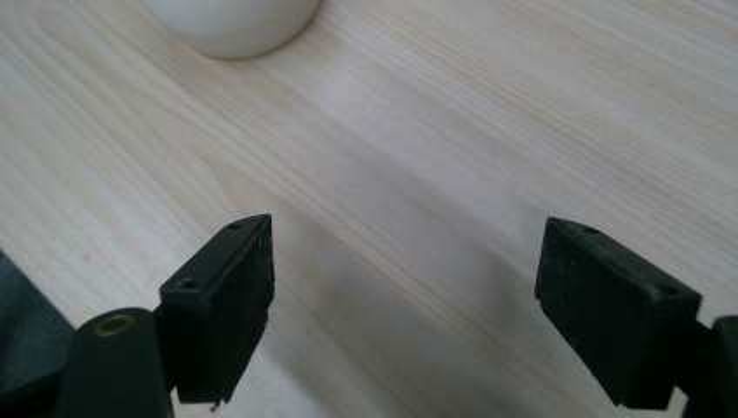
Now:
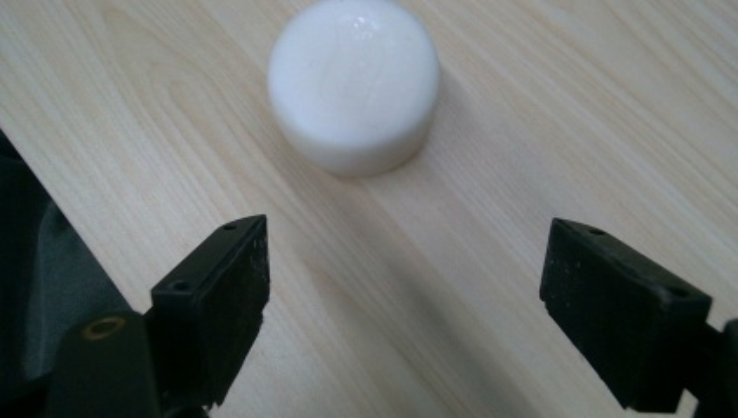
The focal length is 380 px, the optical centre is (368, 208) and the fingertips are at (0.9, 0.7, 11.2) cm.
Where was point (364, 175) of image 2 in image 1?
[258, 53]
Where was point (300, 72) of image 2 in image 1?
out of view
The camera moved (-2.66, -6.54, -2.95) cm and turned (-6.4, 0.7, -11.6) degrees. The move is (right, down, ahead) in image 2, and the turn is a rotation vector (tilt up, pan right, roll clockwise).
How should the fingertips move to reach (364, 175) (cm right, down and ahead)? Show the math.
Same point in image 1: (258, 53)
Lens distortion: small
Corrected for the turn = (258, 53) rotated by (6.4, -0.7, 11.6) degrees = (286, -21)
Shift in y = -21 - 175 = -196 px
Pixels from centre = -21 - 208 = -229 px
Depth = (focal length * move down - pixels from centre * move ahead) / shift = (380 * (-6.54) - (-229) * (-2.95)) / (-196) = (-2485.2 - 675.55) / (-196) = -3160.75 / (-196) = 16.1 cm
Right of the camera = (x - centre x) * depth / focal length = (364 - 368) * 16.1 / 380 = -0.2 cm
Down from the camera = (y - centre y) * depth / focal length = (175 - 208) * 16.1 / 380 = -1.4 cm
From the fingertips = (right, down, depth) - fingertips = (-0.2, -1.4, 16.1) - (0.9, 0.7, 11.2) = (-1.1, -2.1, 4.9) cm
Between the fingers? no
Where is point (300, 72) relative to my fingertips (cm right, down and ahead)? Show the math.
Same point in image 1: out of view, so can't triangulate
Depth by eye ~ 13.6 cm
Right of the camera = (x - centre x) * depth / focal length = (300 - 368) * 13.6 / 380 = -2.4 cm
Down from the camera = (y - centre y) * depth / focal length = (72 - 208) * 13.6 / 380 = -4.9 cm
From the fingertips = (right, down, depth) - fingertips = (-2.4, -4.9, 13.6) - (0.9, 0.7, 11.2) = (-3.3, -5.6, 2.4) cm
Between the fingers? no
